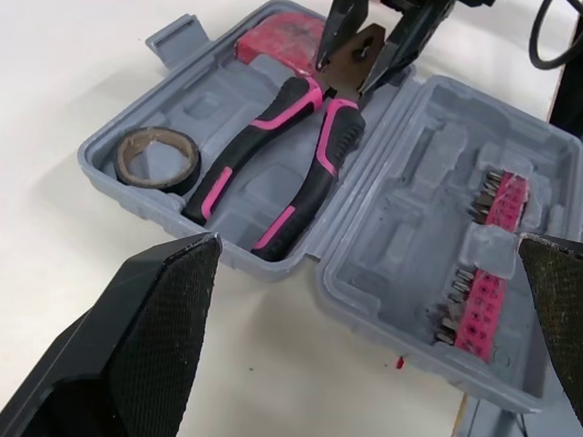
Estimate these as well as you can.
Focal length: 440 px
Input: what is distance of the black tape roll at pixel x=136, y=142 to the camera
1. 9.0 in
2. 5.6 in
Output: 1
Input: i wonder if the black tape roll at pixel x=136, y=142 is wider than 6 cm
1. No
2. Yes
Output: 1
